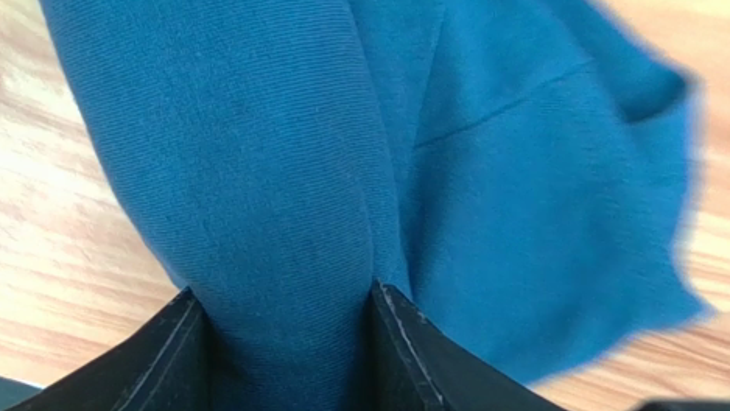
Could you tell me how far apart the point at (94, 122) and the point at (354, 158) really are in inches? A rough figure will do. Use a full sentence.

A string stretched from the point at (94, 122) to the point at (354, 158) would measure 2 inches.

Along the viewing direction, how far away is the point at (715, 156) in inches? A rough figure will do. Use a full sentence.

From the viewpoint of this photo, the point at (715, 156) is 8 inches away.

What is the distance between the camera and the point at (354, 158) in inches? A rough figure will do. Use a full sentence.

The distance from the camera to the point at (354, 158) is 5 inches.

How far from the camera would you say the point at (595, 229) is in inches? A rough figure will do. Use a full sentence.

Looking through the camera, the point at (595, 229) is about 7 inches away.

Camera-to-point at (226, 279) range in inches? A rough figure will do. Use a full sentence.

From where the picture was taken, the point at (226, 279) is about 5 inches away.

Estimate how far from the lens the point at (207, 105) is. [inches] A rough figure will do. Tell me briefly.

The depth of the point at (207, 105) is 5 inches.

